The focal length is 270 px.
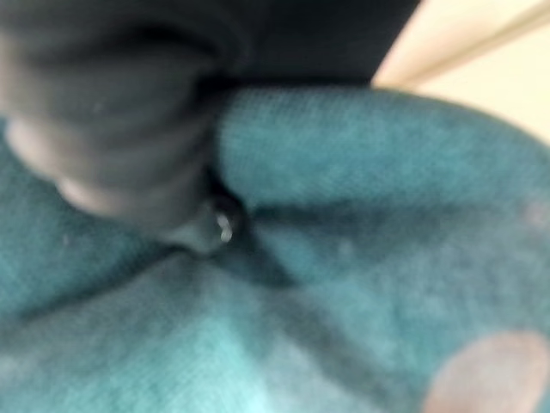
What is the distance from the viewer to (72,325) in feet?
0.325

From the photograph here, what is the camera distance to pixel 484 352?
95 mm

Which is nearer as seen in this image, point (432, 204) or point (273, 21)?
point (273, 21)

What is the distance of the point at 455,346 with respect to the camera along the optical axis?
97 mm

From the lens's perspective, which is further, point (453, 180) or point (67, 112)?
point (453, 180)

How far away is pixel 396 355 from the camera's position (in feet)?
0.334

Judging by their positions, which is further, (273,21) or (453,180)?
(453,180)

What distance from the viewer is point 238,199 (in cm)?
10.0

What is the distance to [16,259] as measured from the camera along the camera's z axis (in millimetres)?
92

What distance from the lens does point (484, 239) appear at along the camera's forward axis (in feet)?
0.298

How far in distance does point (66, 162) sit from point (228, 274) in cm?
6.5

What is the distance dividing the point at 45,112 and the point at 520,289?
0.143 meters

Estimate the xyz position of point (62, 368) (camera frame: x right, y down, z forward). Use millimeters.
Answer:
(-68, 51, 92)

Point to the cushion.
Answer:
(361, 216)

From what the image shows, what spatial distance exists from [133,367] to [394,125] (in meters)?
0.113

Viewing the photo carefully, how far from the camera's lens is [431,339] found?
9.9 centimetres

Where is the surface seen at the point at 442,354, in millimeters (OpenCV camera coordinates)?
(65, 48, 98)

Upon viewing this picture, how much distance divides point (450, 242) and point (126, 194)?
0.106m
